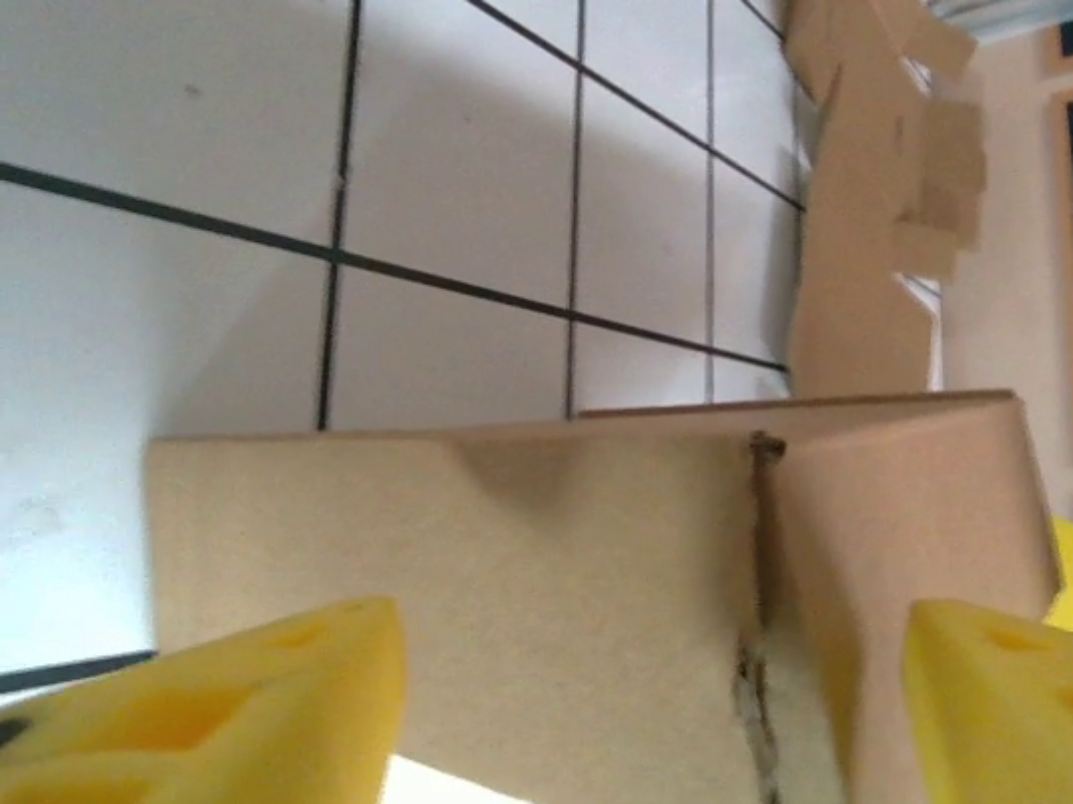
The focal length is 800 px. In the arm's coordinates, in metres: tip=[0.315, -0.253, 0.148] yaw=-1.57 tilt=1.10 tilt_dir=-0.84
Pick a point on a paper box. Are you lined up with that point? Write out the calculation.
Paper box: at (652, 602)
Going straight down, the gripper lands at: (650, 636)
Error right in the picture ≈ 0.003 m
Error up in the picture ≈ 0.003 m
Picture right, in the arm's axes = (cos(yaw), sin(yaw)) = (cos(-1.57), sin(-1.57)) = (0.001, -1.000)
Picture up, in the arm's axes = (-sin(yaw), cos(yaw)) = (1.000, 0.001)
Move = error right · picture right + error up · picture up = 0.003 · (0.001, -1.000) + 0.003 · (1.000, 0.001) = (0.003, -0.003) m
New position = tip + move = (0.315, -0.253) + (0.003, -0.003) = (0.318, -0.256) m
Length of the move = √(0.003² + (-0.003)²) = 0.004 m
Lined up (within 0.02 m)? 0.004 < 0.02, so yes
